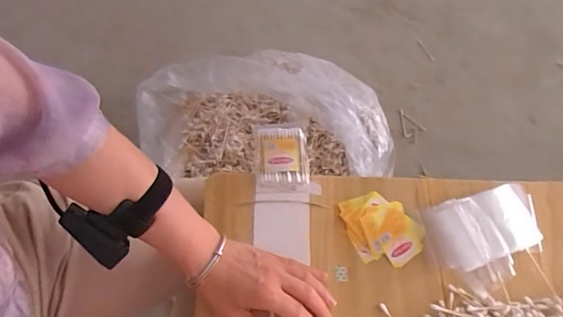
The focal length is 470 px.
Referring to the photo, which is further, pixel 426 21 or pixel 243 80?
pixel 426 21

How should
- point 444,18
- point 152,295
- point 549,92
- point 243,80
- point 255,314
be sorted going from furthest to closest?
point 444,18
point 549,92
point 243,80
point 152,295
point 255,314

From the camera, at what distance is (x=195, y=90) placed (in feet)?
3.252

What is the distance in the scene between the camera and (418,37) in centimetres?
123.1

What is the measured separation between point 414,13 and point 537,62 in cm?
35.1

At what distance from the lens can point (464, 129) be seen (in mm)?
1110

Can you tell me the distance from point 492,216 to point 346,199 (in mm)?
153

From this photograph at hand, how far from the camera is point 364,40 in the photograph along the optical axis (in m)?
1.233

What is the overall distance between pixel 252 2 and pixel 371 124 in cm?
55.9

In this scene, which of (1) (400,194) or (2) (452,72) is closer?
(1) (400,194)

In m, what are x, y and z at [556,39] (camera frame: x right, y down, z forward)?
(0.770, -0.333, 1.304)

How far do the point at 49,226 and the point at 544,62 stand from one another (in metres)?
1.227

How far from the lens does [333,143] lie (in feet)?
3.043

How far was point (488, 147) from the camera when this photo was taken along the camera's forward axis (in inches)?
43.15

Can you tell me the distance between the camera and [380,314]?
478 millimetres

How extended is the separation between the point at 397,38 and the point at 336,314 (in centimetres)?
91.0

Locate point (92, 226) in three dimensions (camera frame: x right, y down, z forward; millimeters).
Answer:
(-174, 63, 428)

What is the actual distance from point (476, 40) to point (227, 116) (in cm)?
76.0

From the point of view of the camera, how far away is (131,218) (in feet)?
1.339

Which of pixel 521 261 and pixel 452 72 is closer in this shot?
pixel 521 261

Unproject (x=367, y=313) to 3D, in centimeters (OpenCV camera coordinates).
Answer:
(8.8, 15.9, 48.0)

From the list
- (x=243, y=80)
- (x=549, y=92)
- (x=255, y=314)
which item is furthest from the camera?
(x=549, y=92)

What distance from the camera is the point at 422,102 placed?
112.8cm
